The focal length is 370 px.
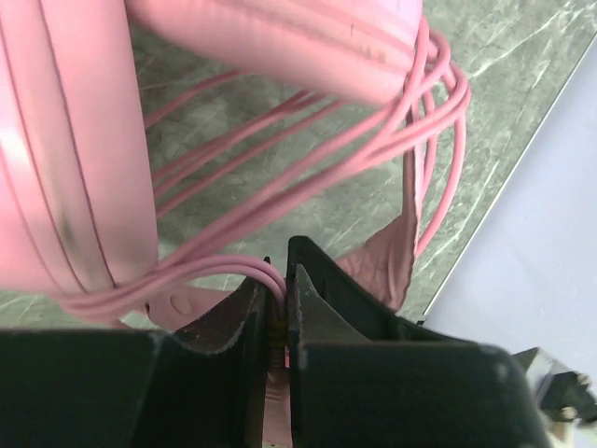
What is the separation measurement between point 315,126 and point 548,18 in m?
0.28

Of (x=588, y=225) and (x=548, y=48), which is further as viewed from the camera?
(x=588, y=225)

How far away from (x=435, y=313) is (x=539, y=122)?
11.50 inches

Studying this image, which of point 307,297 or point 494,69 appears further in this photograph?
point 494,69

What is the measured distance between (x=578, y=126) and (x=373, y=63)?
1.609 ft

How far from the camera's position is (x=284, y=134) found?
24.3cm

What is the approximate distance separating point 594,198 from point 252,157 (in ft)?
1.44

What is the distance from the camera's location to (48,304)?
0.683 feet

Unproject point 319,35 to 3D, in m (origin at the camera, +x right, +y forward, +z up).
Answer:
(0.006, 0.105, 0.056)

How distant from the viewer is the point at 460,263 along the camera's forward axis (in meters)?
0.53

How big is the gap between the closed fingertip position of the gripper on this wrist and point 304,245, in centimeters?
8.0

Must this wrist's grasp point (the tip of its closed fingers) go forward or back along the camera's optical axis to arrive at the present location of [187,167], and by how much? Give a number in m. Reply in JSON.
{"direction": "forward", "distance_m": 0.067}

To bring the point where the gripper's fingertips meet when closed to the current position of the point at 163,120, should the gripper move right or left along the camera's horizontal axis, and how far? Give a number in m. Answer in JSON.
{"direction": "left", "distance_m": 0.067}

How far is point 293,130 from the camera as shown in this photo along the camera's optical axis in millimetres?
245

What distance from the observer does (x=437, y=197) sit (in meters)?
0.38

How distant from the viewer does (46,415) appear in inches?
1.21

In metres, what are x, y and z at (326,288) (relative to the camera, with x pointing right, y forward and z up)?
(0.017, 0.215, -0.037)

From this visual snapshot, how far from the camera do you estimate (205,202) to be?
0.23 metres

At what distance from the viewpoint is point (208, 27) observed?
100 millimetres

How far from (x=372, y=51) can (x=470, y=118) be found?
0.28 metres

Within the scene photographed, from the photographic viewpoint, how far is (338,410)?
0.04 m

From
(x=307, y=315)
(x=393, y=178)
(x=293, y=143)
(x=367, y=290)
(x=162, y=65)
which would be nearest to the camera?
(x=307, y=315)

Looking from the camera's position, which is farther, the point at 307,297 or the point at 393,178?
the point at 393,178

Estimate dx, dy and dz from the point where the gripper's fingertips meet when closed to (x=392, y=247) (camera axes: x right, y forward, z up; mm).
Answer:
(58, 53, 6)

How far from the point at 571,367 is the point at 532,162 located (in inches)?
10.23

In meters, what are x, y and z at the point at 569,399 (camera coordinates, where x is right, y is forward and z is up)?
(0.135, 0.179, -0.085)

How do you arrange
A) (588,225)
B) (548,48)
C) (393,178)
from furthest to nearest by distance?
1. (588,225)
2. (548,48)
3. (393,178)
